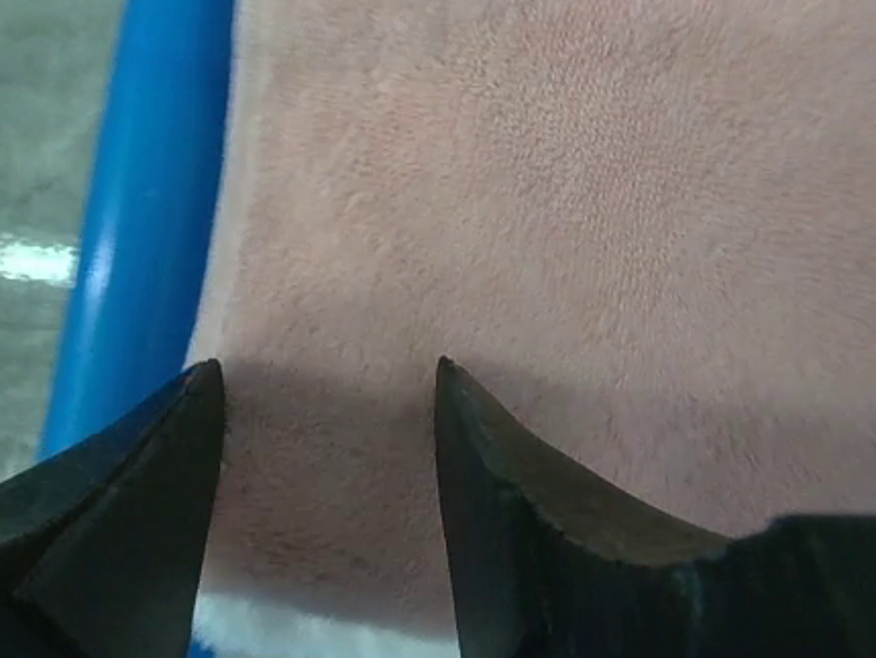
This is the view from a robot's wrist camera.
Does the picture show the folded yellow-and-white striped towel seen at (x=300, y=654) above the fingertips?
no

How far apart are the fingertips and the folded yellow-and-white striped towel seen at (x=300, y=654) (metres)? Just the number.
0.07

